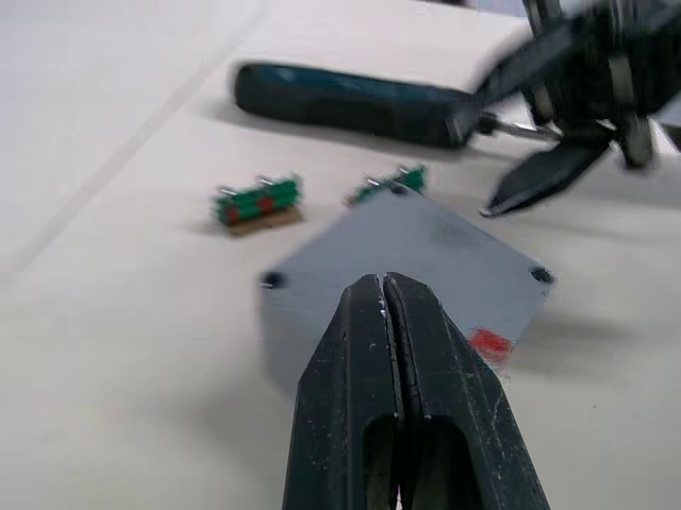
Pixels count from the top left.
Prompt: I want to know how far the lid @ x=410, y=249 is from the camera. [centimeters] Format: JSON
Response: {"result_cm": 15.1}

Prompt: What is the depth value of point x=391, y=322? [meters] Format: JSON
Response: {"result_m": 0.074}

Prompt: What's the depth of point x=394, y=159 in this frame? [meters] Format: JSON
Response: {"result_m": 0.288}

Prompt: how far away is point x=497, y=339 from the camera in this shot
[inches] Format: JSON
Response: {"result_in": 5.0}

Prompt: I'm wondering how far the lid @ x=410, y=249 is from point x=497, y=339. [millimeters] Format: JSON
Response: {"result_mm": 43}

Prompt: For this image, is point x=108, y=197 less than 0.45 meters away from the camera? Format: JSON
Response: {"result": true}

